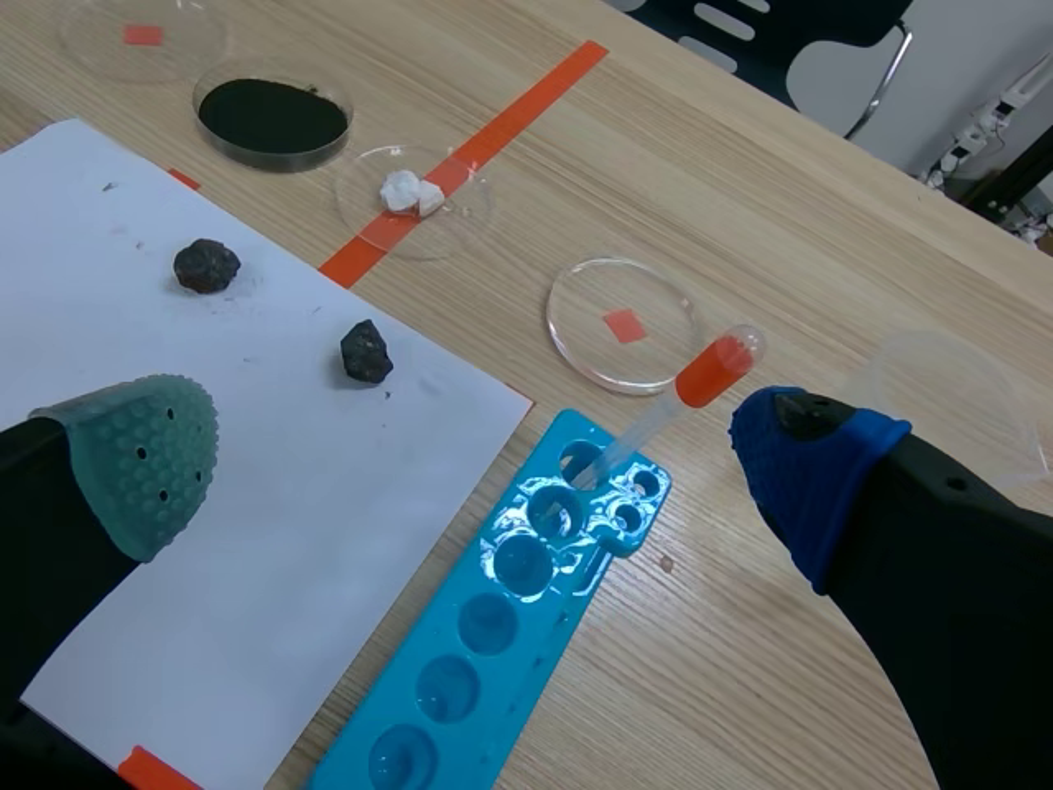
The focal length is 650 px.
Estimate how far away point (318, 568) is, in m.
0.266
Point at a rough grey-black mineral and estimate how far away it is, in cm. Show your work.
Position in the image: (206, 267)
Opposite edges: (188, 287), (221, 244)
Apparent size = √((221 − 188)² + (287 − 244)²) = 54 px
Actual size ≈ 2.6 cm
Depth = focal length × actual size / apparent size = 650 × 2.6 / 54 = 31.3 cm
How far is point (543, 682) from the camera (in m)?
0.204
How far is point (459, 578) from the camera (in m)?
0.206
